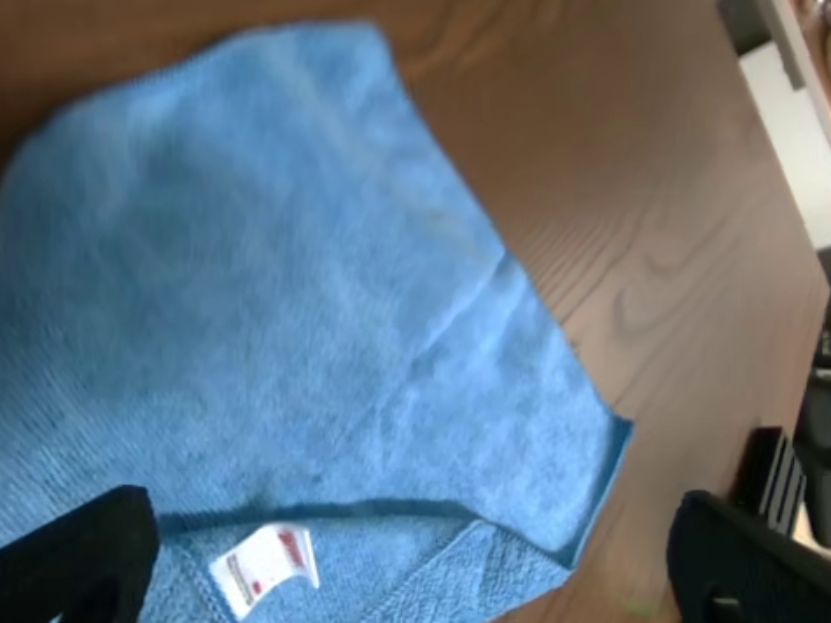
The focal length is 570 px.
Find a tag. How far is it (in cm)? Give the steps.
Pixel: (268, 559)
Edges: (218, 587), (310, 548)
Apparent size = √((310 - 218)² + (587 - 548)²) = 100 px
Physical size ≈ 3.2 cm
Distance from the camera = focal length × physical size / apparent size = 570 × 3.2 / 100 = 18.2 cm
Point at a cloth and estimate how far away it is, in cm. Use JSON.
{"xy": [265, 343], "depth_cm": 21.6}
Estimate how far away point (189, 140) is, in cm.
21.1
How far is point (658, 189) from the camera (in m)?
0.463
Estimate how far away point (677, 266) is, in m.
0.461
